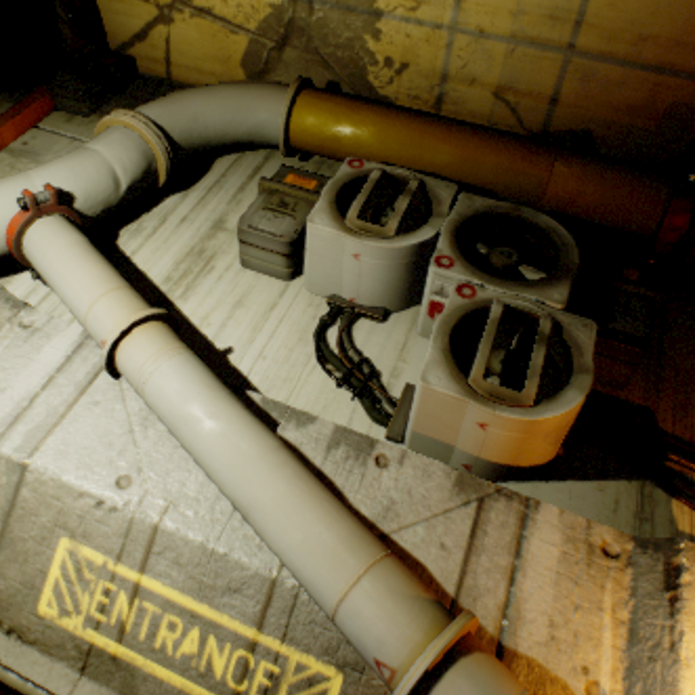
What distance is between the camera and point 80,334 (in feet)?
12.8

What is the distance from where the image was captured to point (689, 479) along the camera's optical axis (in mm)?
3943

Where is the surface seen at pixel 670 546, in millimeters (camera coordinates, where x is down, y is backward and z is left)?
(870, -3260, -1441)

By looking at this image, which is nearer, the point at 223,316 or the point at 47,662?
the point at 47,662

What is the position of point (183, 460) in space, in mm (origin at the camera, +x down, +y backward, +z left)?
(553, -3441, 836)

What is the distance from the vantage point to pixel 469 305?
3802 mm

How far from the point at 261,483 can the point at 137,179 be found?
264 centimetres

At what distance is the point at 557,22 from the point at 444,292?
7.45 ft

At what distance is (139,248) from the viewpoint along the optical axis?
4792 millimetres

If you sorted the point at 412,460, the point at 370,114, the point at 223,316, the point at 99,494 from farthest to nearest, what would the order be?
the point at 370,114 → the point at 223,316 → the point at 412,460 → the point at 99,494

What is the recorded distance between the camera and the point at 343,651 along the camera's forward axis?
308 centimetres

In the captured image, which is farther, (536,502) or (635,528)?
(635,528)

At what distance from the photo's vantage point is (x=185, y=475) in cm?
339

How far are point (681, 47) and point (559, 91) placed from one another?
84 cm

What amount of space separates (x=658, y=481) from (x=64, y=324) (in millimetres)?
3472

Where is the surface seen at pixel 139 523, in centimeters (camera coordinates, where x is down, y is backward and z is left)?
(82, -326, 99)

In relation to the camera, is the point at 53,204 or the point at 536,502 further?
the point at 53,204

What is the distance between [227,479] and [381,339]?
1645 mm

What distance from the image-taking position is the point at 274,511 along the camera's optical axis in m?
2.97

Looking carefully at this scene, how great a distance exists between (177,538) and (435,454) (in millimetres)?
1459

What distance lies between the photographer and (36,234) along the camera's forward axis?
3.99m

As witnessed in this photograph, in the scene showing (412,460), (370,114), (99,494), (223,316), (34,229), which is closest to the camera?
(99,494)

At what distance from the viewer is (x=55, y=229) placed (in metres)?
3.99
